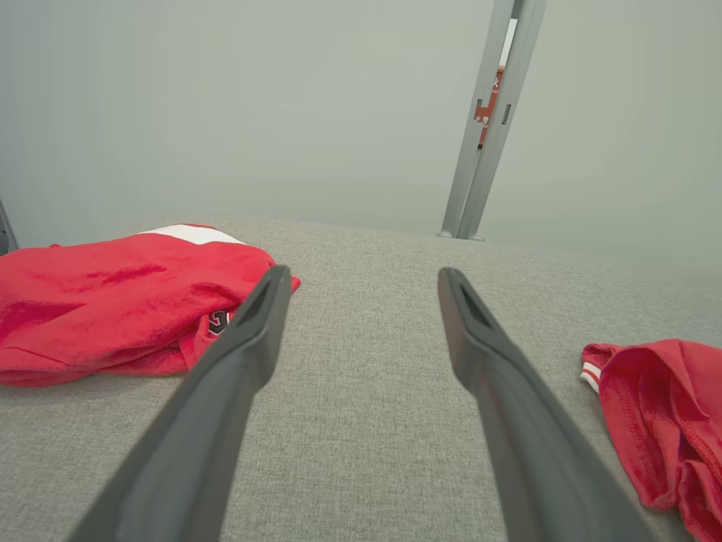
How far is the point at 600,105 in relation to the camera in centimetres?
63.9

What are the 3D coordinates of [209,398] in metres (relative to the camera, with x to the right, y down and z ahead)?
(-0.028, 0.024, 0.068)

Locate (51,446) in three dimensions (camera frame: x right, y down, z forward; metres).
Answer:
(-0.167, 0.095, 0.190)

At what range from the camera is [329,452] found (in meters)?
0.204

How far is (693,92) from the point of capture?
622 millimetres

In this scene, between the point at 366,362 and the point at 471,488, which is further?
the point at 366,362

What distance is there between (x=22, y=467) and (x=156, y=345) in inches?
3.40

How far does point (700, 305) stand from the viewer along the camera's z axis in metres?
0.379

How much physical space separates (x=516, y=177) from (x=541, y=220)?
0.376 feet

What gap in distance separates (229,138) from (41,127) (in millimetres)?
376

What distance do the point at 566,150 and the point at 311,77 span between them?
48.8 cm

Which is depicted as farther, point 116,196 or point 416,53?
point 116,196

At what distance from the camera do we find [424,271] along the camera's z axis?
14.56 inches

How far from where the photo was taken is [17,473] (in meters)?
0.178

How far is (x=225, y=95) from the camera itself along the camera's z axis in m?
0.646

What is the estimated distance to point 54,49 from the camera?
604mm

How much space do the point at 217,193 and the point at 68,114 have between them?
12.15 inches

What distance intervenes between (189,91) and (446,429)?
69.4 cm

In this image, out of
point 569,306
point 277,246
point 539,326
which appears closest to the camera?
point 539,326

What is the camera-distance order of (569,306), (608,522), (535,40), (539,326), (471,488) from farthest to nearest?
1. (535,40)
2. (569,306)
3. (539,326)
4. (471,488)
5. (608,522)

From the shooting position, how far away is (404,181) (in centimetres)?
72.5

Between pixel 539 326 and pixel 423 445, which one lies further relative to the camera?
pixel 539 326

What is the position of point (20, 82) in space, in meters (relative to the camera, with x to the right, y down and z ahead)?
(-0.633, -0.351, 0.632)
